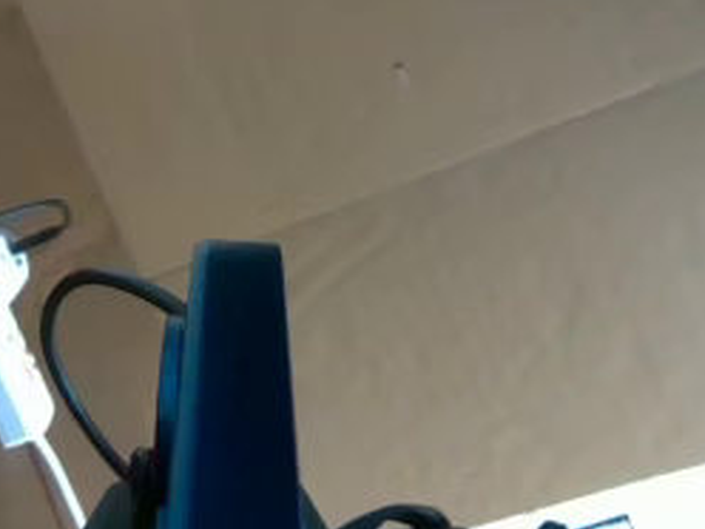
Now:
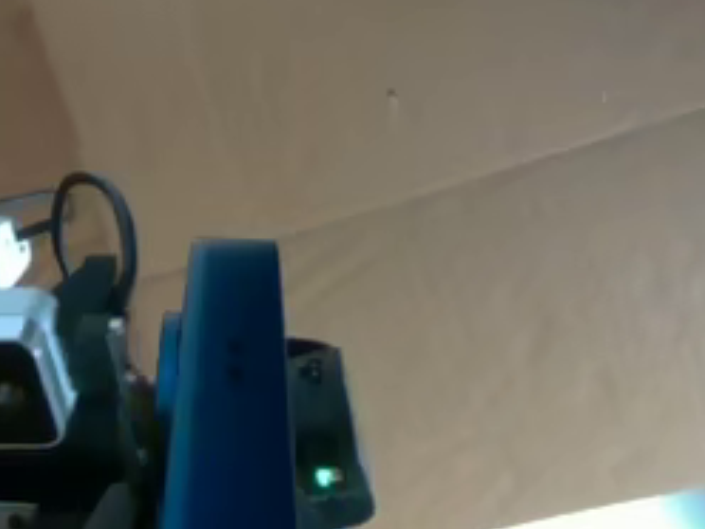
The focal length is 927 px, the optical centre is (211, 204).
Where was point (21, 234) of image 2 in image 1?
[17, 247]
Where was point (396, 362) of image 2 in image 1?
[423, 344]
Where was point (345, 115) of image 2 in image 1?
[352, 92]
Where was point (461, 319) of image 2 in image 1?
[488, 296]
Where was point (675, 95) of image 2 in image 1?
[698, 46]
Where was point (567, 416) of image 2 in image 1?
[604, 388]
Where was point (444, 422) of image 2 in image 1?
[477, 402]
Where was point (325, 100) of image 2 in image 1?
[330, 79]
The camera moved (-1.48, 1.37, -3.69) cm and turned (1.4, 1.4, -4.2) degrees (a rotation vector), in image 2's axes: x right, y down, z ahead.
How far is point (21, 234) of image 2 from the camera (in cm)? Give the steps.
In image 1: (17, 247)
Lens distortion: small
With the camera's turn undone = (17, 247) rotated by (-1.4, -1.4, 4.2) degrees = (-10, 255)
Parallax in x = -10 - 21 = -31 px
Pixels from centre = -10 - 211 = -221 px
Depth = (focal length · move right - pixels from centre · move ahead) / parallax = (927 · (-1.48) - (-221) · (-3.69)) / (-31) = (-1371.96 - 815.49) / (-31) = -2187.45 / (-31) = 70.6 cm
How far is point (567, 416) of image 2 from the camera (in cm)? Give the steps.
In image 1: (604, 388)
Lens distortion: small
With the camera's turn undone = (604, 388) rotated by (-1.4, -1.4, 4.2) degrees = (564, 437)
Parallax in y = 437 - 416 = 21 px
Pixels from centre = 437 - 204 = 233 px
Depth = (focal length · move down - pixels from centre · move ahead) / parallax = (927 · 1.37 - 233 · (-3.69)) / 21 = (1269.99 - (-859.77)) / 21 = 2129.76 / 21 = 101.4 cm
